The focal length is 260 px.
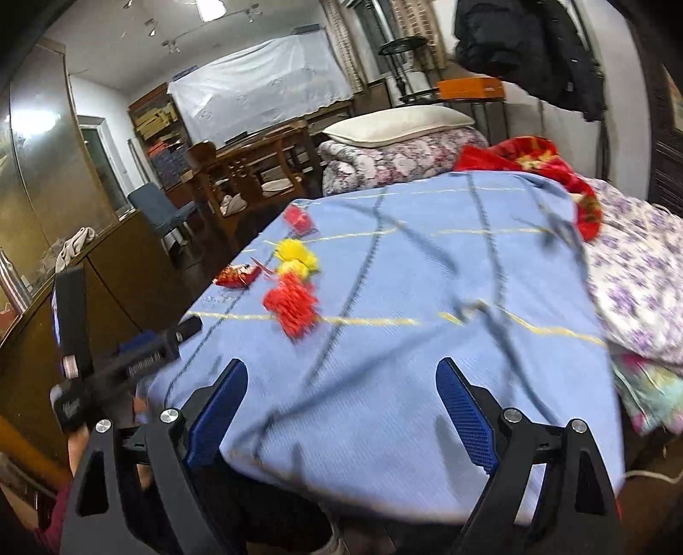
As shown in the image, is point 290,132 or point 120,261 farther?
point 290,132

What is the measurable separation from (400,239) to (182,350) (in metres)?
0.30

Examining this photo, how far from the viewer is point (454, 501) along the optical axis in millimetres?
100

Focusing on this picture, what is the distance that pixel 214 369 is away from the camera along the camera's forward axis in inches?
9.34

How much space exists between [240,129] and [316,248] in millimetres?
2941

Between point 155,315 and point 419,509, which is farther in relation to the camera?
point 155,315

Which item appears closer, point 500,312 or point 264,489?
point 264,489

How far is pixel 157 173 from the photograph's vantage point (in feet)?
7.76

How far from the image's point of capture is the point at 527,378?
13.6 centimetres

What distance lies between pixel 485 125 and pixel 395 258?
1556 millimetres

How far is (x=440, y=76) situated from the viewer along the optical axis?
1243 millimetres

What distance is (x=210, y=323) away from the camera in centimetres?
30.3

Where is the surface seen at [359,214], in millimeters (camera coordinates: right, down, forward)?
(26, -124, 411)

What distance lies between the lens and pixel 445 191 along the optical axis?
1.287ft

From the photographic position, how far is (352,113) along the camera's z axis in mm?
2746

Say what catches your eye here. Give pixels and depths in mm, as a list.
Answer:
- blanket (427, 277): 244 mm
- red tuft (292, 305): 238 mm

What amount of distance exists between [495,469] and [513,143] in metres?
1.11

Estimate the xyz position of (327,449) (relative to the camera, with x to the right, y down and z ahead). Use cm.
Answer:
(-1.0, 10.2, 14.8)
